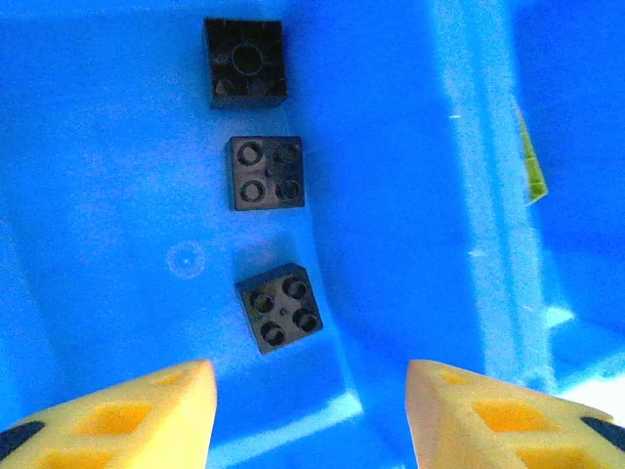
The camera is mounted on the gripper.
**Question:** I want to know how far the bin floor at (x=118, y=195) is from the camera. Give it in millimeters.
**Answer:** 163

**Question:** I want to know how far the spot at (x=117, y=405) is from the camera. Give it in millimeters.
**Answer:** 70

**Question:** I want to know how far the spot at (x=352, y=361) is from the camera. Give it in millimeters.
**Answer:** 193

**Question:** I want to know how far the spot at (x=320, y=277) is from the camera. Give it in millimeters.
**Answer:** 195

**Question:** I want to know how far the spot at (x=324, y=312) is from the camera. Give it in millimeters.
**Answer:** 197

**Question:** I want to know how far the spot at (x=321, y=415) is from the camera. Give it in millimeters.
**Answer:** 198

